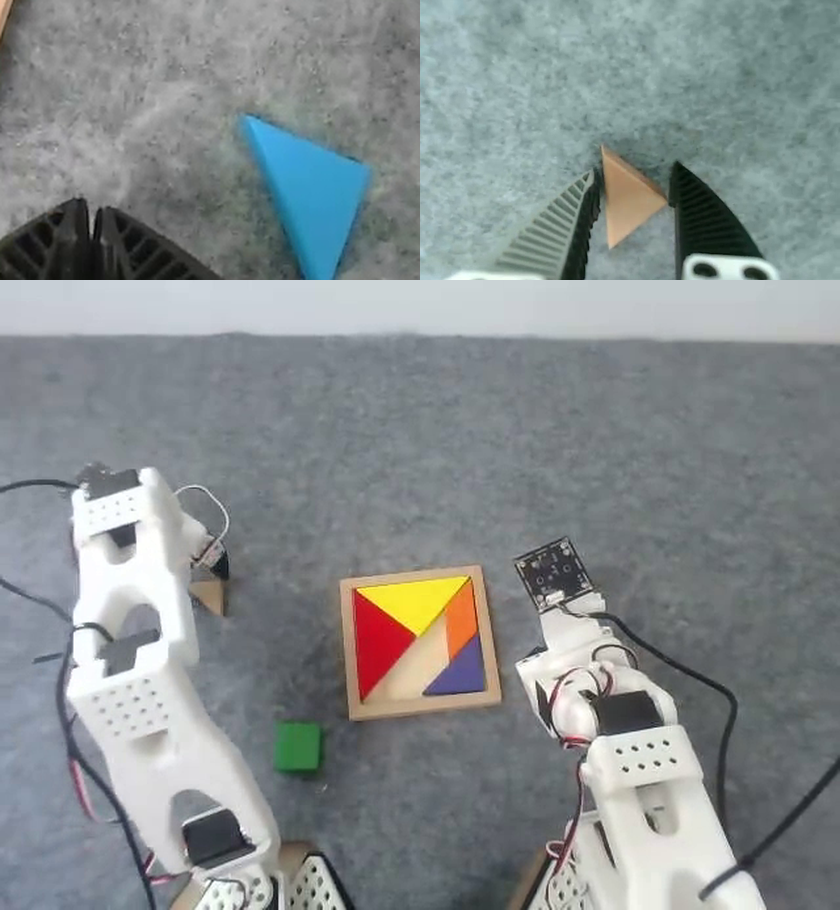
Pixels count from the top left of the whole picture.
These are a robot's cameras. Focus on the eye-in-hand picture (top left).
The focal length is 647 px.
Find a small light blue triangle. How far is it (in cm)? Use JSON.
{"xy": [311, 194], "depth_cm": 15.9}
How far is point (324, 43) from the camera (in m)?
0.171
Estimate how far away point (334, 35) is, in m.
0.171
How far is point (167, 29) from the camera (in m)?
0.165
